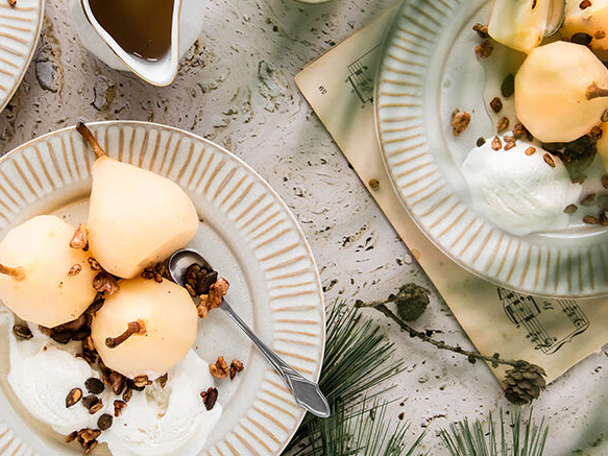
The white ceramic pitcher appears at a camera distance of 0.599m.
The spot at pixel (351, 325) appears at a camera distance of 0.672m.
The scoop of ice cream at (166, 418) appears at a camera distance of 0.636m.
The fluted ceramic plate at (466, 85) appears at a camera distance of 0.659m.
